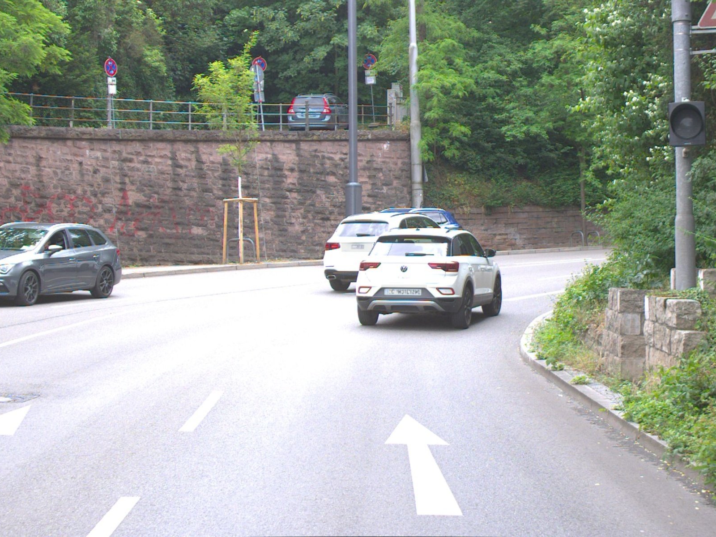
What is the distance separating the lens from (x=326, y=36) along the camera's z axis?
6151cm

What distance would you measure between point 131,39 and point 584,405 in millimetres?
42101

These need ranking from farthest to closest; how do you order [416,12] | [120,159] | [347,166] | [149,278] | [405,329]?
[416,12], [347,166], [120,159], [149,278], [405,329]

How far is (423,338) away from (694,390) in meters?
11.6

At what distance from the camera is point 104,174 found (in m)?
41.4

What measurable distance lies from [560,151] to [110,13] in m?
16.4

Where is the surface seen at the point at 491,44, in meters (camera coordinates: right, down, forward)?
(4.72, -7.84, 54.00)

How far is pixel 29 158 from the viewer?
129 ft

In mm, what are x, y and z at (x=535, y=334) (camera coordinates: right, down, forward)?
(2746, 1009, 23650)

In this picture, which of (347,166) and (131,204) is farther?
(347,166)

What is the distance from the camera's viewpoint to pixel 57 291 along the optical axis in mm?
27629

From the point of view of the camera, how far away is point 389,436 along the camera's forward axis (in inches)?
480

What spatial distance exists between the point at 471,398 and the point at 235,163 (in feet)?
102

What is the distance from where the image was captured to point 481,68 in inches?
2010

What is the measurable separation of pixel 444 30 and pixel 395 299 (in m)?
32.0

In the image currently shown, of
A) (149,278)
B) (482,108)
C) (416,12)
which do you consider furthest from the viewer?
(416,12)

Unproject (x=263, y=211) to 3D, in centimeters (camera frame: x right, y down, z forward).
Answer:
(-283, -169, 4606)

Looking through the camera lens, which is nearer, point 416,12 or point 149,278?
point 149,278

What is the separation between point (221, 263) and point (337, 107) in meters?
14.9

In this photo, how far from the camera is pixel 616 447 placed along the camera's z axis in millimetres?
11789

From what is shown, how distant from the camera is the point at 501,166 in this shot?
53.7 m

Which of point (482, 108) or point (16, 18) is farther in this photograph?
point (482, 108)

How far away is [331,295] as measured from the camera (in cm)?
3086
